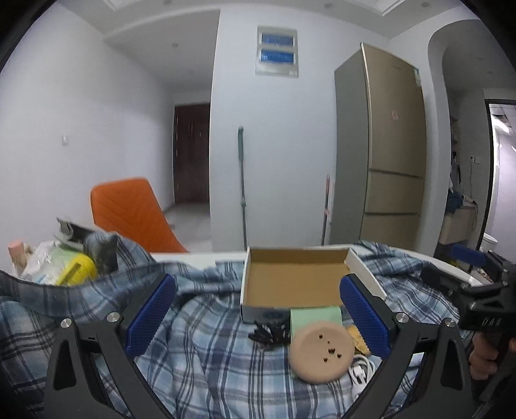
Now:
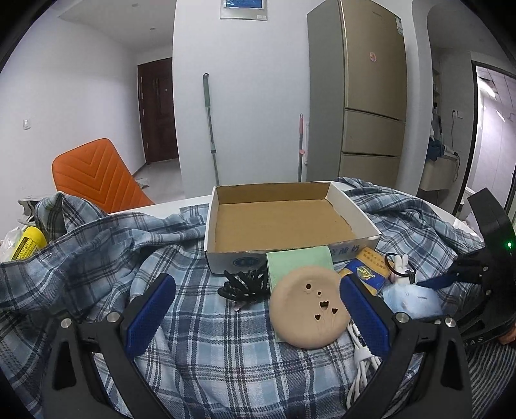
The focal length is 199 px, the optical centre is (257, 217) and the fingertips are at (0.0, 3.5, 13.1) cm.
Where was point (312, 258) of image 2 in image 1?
[326, 315]
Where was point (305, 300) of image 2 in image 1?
[317, 347]
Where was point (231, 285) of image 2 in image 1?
[259, 332]
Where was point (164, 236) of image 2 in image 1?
[205, 286]
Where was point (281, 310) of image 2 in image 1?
[297, 353]
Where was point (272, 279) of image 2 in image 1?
[292, 331]
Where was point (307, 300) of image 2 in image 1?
[319, 346]
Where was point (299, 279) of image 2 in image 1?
[314, 330]
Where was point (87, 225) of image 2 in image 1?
[138, 266]
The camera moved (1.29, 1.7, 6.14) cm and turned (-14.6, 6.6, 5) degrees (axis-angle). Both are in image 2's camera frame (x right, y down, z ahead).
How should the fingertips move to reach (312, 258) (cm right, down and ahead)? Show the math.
In image 1: (326, 315)
Lens distortion: too large to triangulate
Estimated depth ~ 20.5 cm
Right of the camera ~ 5.9 cm
Down from the camera ~ 4.4 cm
From the fingertips = (right, down, depth) - fingertips = (5.9, 4.4, 20.5) - (0.0, 3.5, 13.1) = (5.9, 0.9, 7.4) cm
Is that point where the fingertips would close? no
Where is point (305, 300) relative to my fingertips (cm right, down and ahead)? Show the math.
In image 1: (317, 347)
Lens distortion: too large to triangulate
Estimated depth ~ 16.7 cm
Right of the camera ~ 4.4 cm
Down from the camera ~ 7.7 cm
From the fingertips = (right, down, depth) - fingertips = (4.4, 7.7, 16.7) - (0.0, 3.5, 13.1) = (4.4, 4.2, 3.6) cm
Is that point where the fingertips would close? no
